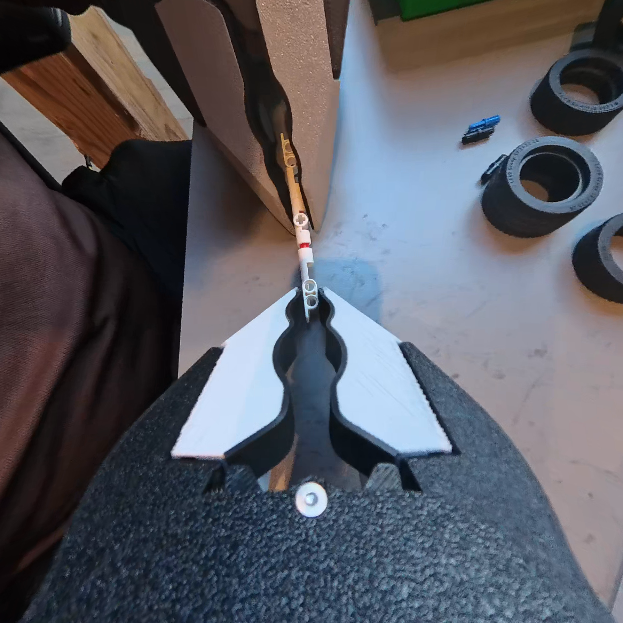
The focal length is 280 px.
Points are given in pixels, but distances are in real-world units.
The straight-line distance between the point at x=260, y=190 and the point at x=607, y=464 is 20.5 centimeters.
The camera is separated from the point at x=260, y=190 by 14.6 centimeters.
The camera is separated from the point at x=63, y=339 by 18.1 centimeters.
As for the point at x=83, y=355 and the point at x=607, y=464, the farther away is the point at x=83, y=355.
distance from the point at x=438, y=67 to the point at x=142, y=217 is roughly 28.5 centimeters
